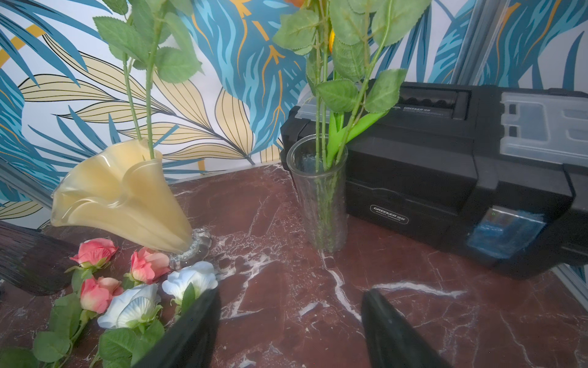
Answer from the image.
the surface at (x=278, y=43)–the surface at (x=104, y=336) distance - 0.471 metres
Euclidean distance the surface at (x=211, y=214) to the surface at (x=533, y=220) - 0.535 metres
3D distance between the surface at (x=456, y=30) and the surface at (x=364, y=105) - 0.396 metres
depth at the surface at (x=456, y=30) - 0.422 metres
